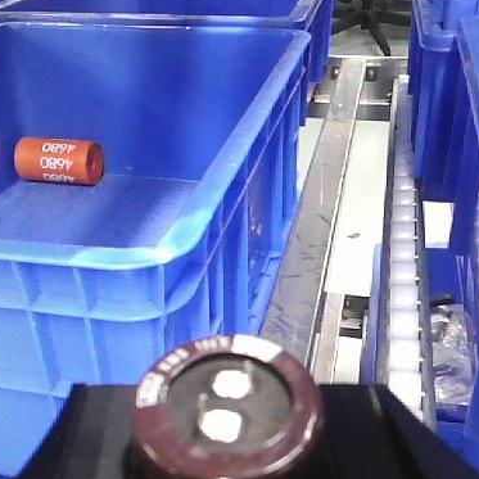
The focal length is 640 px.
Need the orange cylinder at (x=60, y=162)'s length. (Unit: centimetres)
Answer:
Around 9.3 centimetres
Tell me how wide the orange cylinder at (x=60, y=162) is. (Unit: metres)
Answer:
Around 0.046 metres
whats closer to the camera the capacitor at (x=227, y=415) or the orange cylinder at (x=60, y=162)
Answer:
The capacitor
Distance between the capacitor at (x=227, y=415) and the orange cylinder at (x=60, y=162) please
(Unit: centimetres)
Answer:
Around 61.5 centimetres
